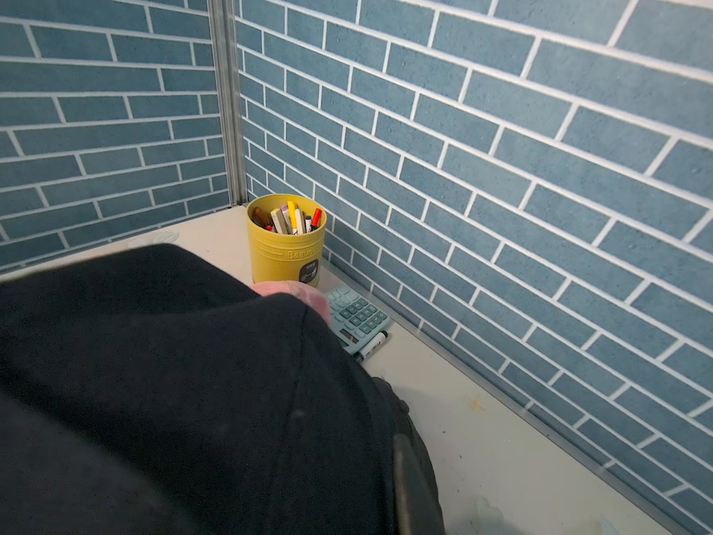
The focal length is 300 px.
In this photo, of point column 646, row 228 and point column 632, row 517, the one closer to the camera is point column 646, row 228.
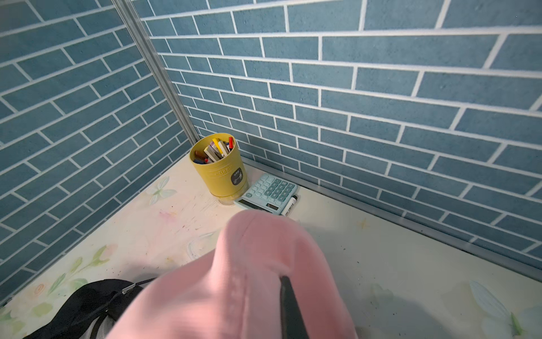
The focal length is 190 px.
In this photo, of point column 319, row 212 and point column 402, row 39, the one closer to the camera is point column 402, row 39.
